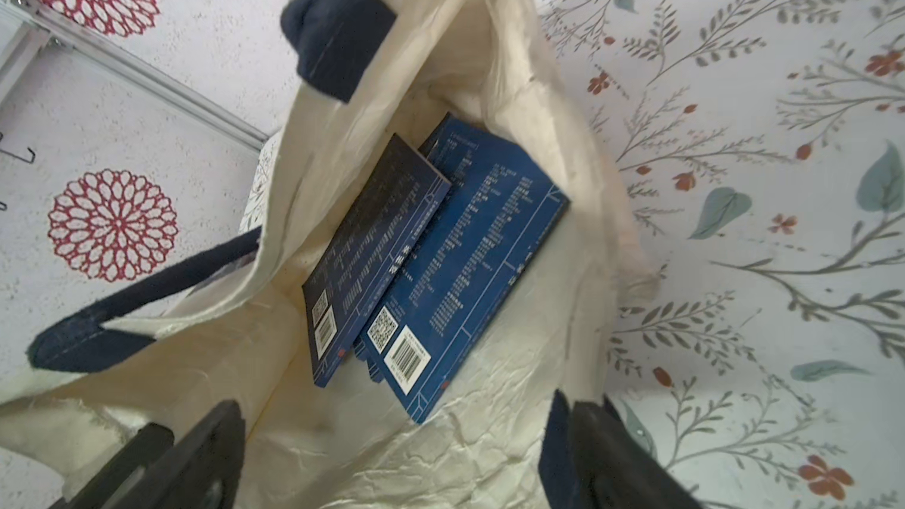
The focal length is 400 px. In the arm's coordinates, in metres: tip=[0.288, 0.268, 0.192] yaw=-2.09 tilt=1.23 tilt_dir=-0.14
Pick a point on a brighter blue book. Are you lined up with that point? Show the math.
Brighter blue book: pixel (466, 270)
Spot straight below the gripper: (666, 465)
Error right in the picture ≈ -0.085 m
Error up in the picture ≈ 0.112 m
Picture right, in the arm's axes = (cos(yaw), sin(yaw)) = (cos(-2.09), sin(-2.09)) = (-0.496, -0.868)
Picture up, in the arm's axes = (-sin(yaw), cos(yaw)) = (0.868, -0.496)
Move = error right * picture right + error up * picture up = -0.085 * (-0.496, -0.868) + 0.112 * (0.868, -0.496) = (0.139, 0.018) m
New position = tip + move = (0.288, 0.268) + (0.139, 0.018) = (0.427, 0.286) m
Length of the move = sqrt(0.139^2 + 0.018^2) = 0.140 m
Lined up (within 0.02 m)? 0.140 >= 0.02, so no
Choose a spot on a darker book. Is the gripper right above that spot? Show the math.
Darker book: pixel (373, 245)
Spot straight below the gripper: (666, 465)
Error right in the picture ≈ -0.160 m
Error up in the picture ≈ 0.149 m
Picture right, in the arm's axes = (cos(yaw), sin(yaw)) = (cos(-2.09), sin(-2.09)) = (-0.496, -0.868)
Picture up, in the arm's axes = (-sin(yaw), cos(yaw)) = (0.868, -0.496)
Move = error right * picture right + error up * picture up = -0.160 * (-0.496, -0.868) + 0.149 * (0.868, -0.496) = (0.209, 0.065) m
New position = tip + move = (0.288, 0.268) + (0.209, 0.065) = (0.497, 0.333) m
Length of the move = sqrt(0.209^2 + 0.065^2) = 0.219 m
Lined up (within 0.02 m)? 0.219 >= 0.02, so no
